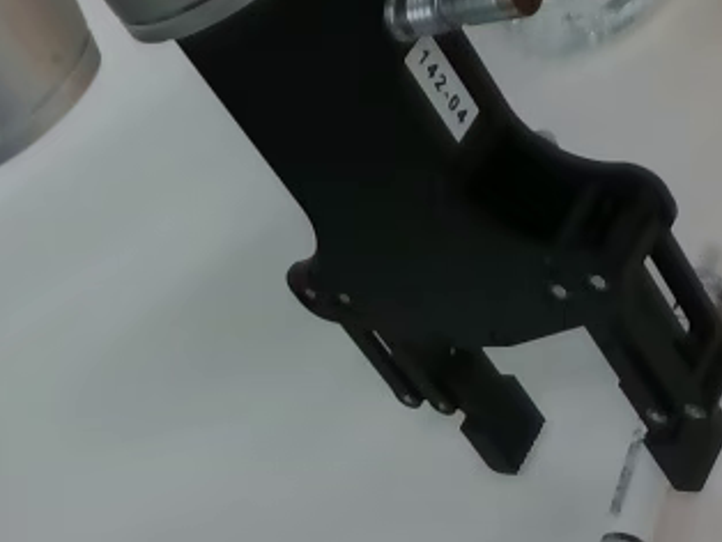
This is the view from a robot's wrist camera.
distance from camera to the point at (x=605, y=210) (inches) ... 10
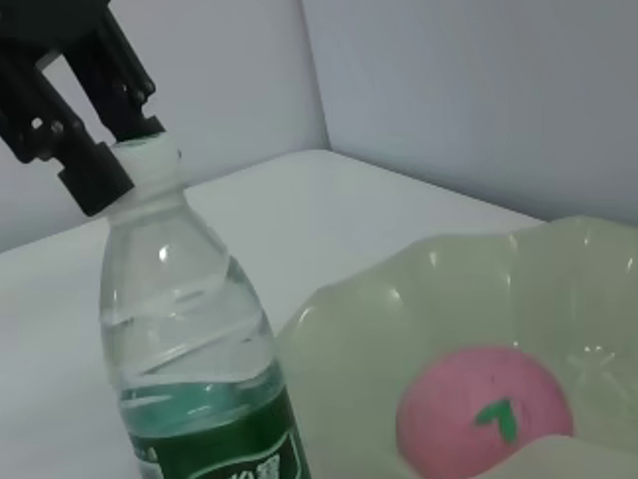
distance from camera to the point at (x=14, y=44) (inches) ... 15
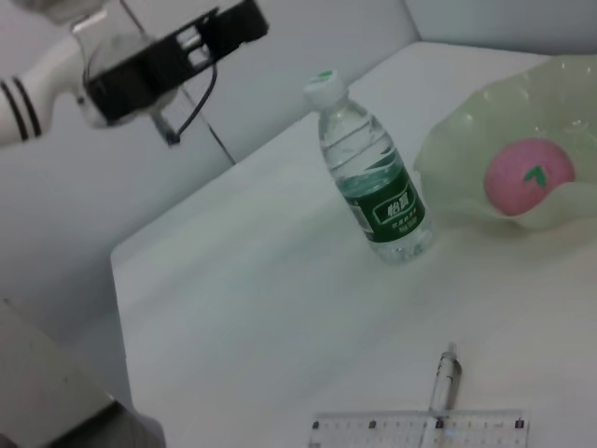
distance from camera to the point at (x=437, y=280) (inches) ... 18
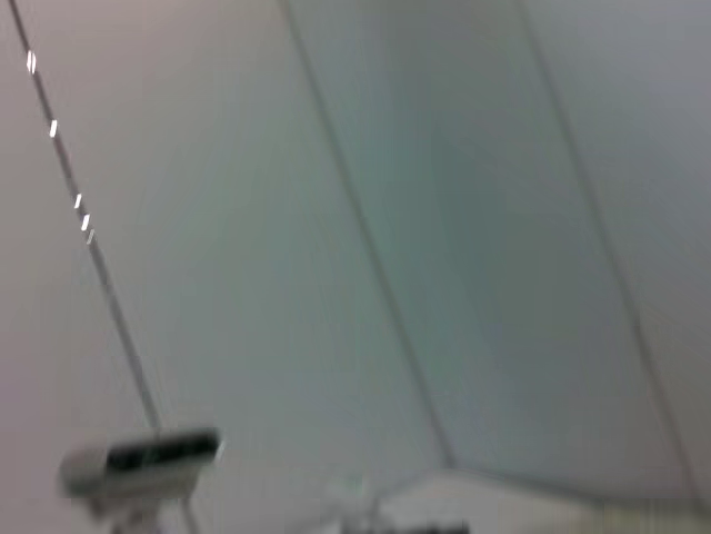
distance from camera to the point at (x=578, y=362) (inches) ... 28
